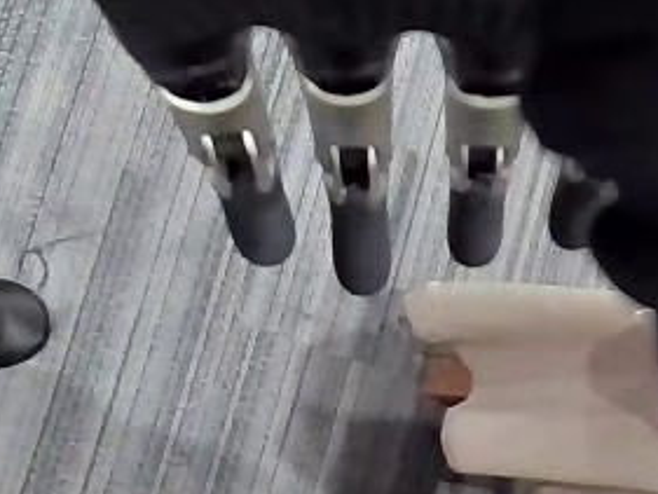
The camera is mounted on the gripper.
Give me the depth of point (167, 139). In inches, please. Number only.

24.6

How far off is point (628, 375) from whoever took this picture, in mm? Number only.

392

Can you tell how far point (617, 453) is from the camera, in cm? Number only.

37.7

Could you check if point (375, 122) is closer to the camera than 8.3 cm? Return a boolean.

false

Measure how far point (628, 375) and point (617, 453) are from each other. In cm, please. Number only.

4.7

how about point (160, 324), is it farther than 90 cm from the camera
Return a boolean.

false

